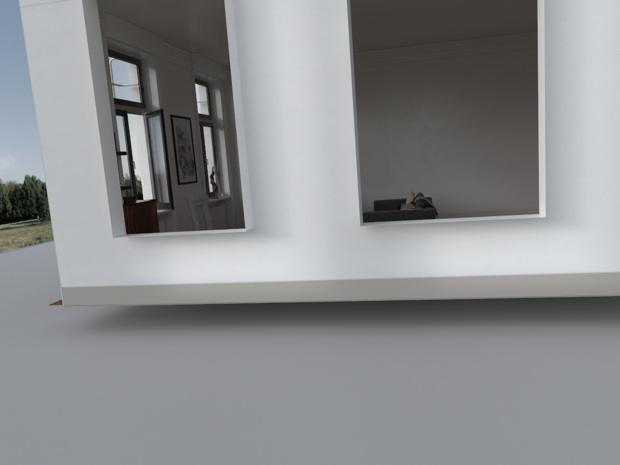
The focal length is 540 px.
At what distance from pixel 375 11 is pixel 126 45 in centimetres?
414

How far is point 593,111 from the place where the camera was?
5361 mm

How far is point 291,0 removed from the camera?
5.75m

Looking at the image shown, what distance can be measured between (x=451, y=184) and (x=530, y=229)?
689 centimetres

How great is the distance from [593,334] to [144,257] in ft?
16.9

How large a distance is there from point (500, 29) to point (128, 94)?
7.51 metres

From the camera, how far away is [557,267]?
5.67m

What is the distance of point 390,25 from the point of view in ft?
33.0

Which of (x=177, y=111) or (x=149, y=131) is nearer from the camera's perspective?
(x=149, y=131)

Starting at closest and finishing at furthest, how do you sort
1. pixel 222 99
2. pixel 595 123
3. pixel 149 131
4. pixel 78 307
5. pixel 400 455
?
pixel 400 455 < pixel 595 123 < pixel 78 307 < pixel 149 131 < pixel 222 99

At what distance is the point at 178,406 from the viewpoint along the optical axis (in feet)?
15.2

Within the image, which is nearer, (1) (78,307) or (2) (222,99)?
(1) (78,307)

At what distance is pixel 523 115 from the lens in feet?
38.9

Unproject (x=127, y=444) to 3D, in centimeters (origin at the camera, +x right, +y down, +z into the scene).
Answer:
(-137, 151, 403)

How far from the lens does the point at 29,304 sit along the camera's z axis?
887cm

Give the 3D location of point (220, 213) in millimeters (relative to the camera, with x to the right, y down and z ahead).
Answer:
(-2143, -734, 12793)

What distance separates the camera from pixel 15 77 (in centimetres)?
1086

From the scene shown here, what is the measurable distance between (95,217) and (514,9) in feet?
26.1

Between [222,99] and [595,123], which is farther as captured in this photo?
[222,99]

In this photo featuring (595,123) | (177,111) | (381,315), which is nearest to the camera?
(595,123)

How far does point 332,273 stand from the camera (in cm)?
616

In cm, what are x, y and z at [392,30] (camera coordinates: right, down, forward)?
(161, -417, 1047)

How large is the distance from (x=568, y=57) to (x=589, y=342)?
285 centimetres
